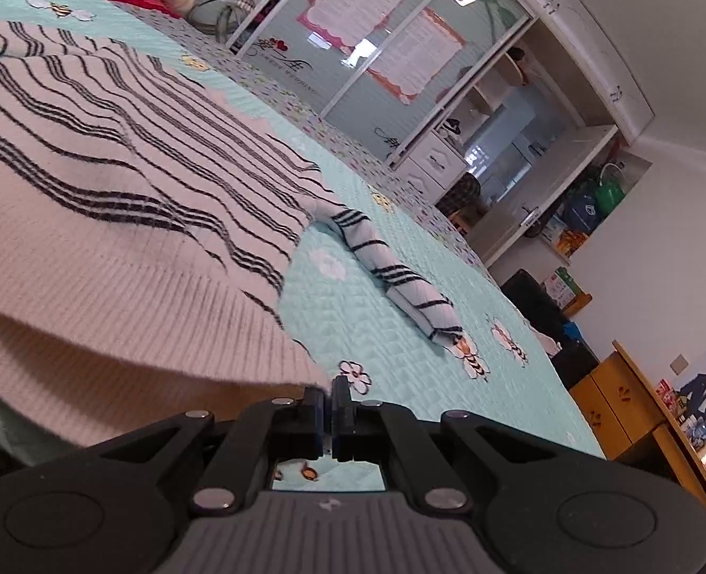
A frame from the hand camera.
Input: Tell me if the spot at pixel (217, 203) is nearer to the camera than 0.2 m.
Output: no
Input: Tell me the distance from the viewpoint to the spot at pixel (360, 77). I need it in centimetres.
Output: It's 225.0 cm away.
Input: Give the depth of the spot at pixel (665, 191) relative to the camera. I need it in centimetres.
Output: I'd estimate 200.0 cm.
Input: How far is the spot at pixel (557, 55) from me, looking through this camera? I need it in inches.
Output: I'd say 88.2 in.
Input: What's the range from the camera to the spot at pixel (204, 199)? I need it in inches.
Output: Roughly 11.5 in.
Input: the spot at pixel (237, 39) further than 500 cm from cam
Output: no
